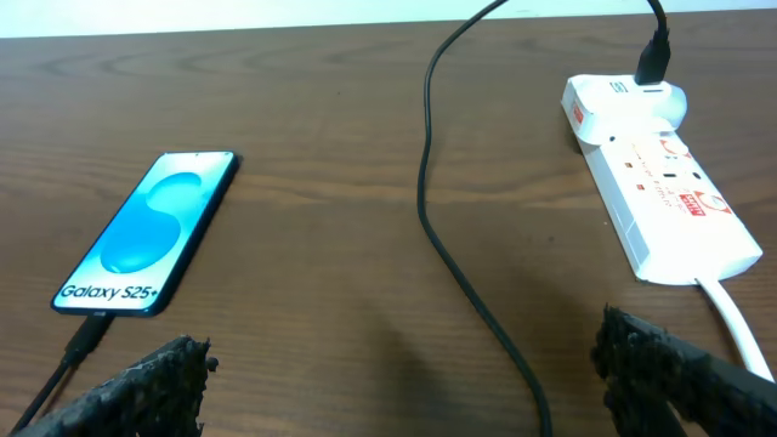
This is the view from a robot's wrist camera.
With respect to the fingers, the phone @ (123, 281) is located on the left.
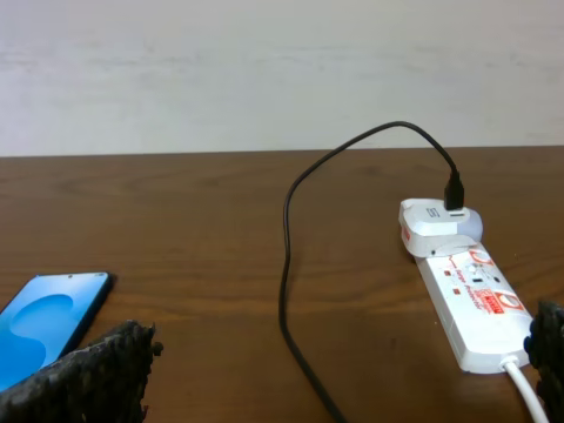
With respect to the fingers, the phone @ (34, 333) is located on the left.
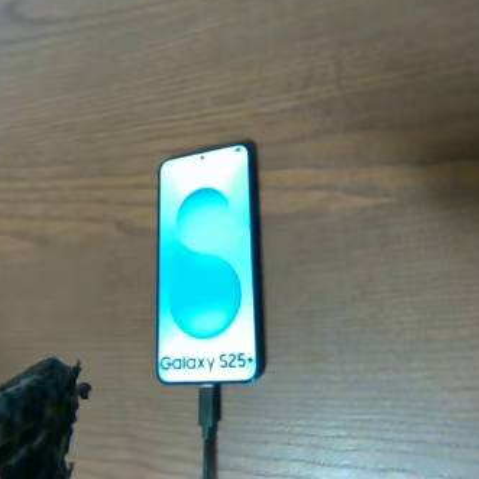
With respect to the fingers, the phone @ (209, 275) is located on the left.
